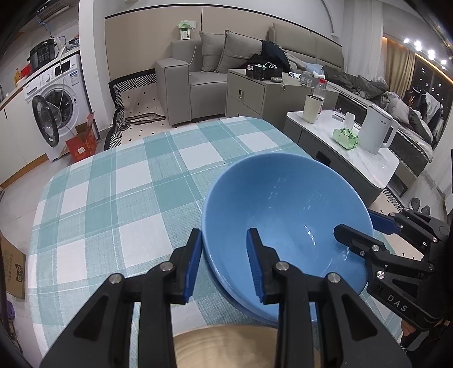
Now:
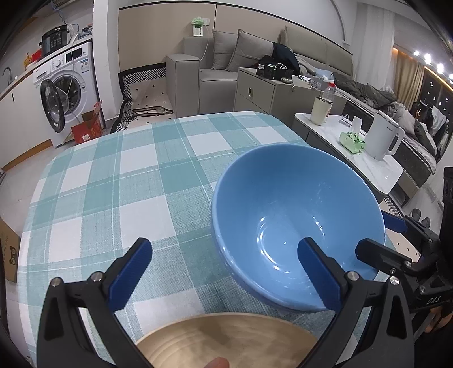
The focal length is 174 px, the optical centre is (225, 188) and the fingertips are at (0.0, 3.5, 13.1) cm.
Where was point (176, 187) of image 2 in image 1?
[170, 205]
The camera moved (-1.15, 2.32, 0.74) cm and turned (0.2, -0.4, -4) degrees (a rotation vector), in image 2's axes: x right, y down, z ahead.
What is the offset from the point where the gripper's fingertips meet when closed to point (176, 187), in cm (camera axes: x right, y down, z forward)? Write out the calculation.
Same point in image 1: (170, 205)
Lens distortion: small
Corrected for the turn = (170, 205) rotated by (-0.2, 0.4, 4) degrees = (170, 202)
Parallax in y = 202 - 187 = 15 px
Pixels from centre = 202 - 188 = 14 px
Depth = (focal length × move down - pixels from centre × move ahead) / parallax = (174 × 2.32 - 14 × 0.74) / 15 = (403.68 - 10.36) / 15 = 393.32 / 15 = 26.2 cm
Right of the camera ≈ -7.6 cm
Down from the camera ≈ 0.0 cm
From the fingertips = (right, down, depth) - fingertips = (-7.6, 0.0, 26.2) - (0.0, 3.5, 13.1) = (-7.6, -3.5, 13.1) cm
Would closing now pinch that exact spot? no
